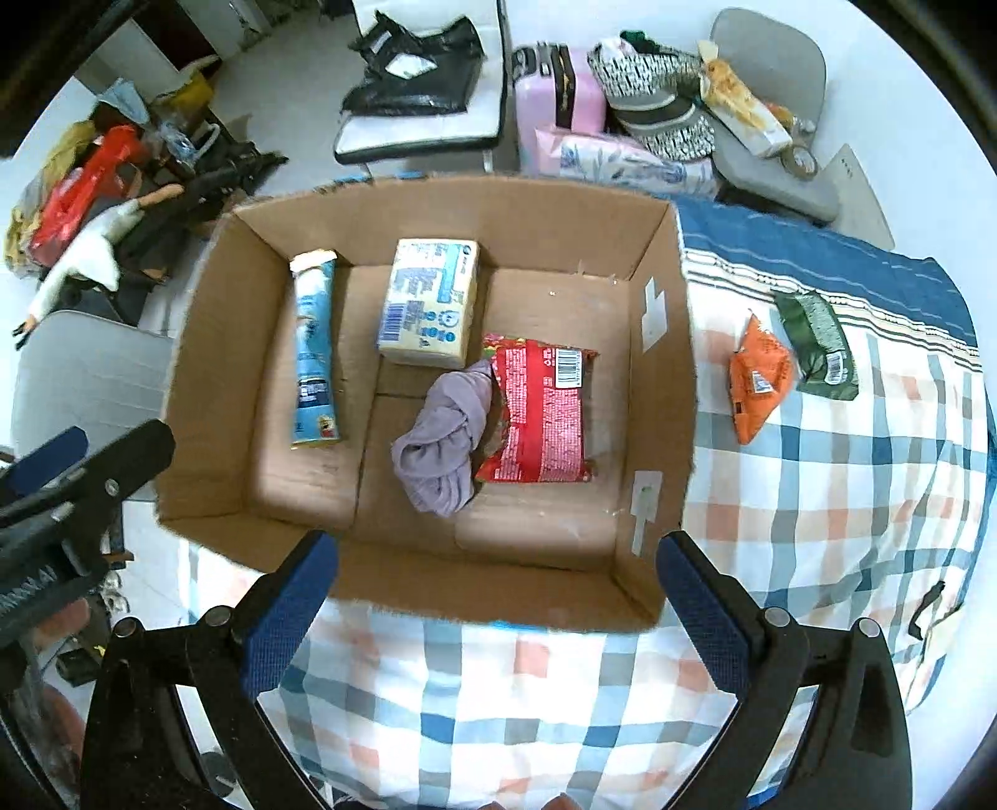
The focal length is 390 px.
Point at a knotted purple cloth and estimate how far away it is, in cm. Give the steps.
Location: (443, 437)
Opposite edges: (424, 512), (452, 371)
Apparent span = √((452 − 424)² + (512 − 371)²) = 144 px
Physical span ≈ 9.6 cm
Distance from the camera = focal length × physical span ÷ apparent span = 390 × 9.6 ÷ 144 = 26.0 cm
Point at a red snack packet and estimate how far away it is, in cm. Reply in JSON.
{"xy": [539, 412], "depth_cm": 25.1}
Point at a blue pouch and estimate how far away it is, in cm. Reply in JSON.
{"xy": [313, 356], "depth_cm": 27.5}
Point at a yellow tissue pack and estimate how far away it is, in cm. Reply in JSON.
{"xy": [430, 303], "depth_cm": 25.6}
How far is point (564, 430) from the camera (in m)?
0.249
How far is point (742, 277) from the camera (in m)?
0.286
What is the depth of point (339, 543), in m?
0.262
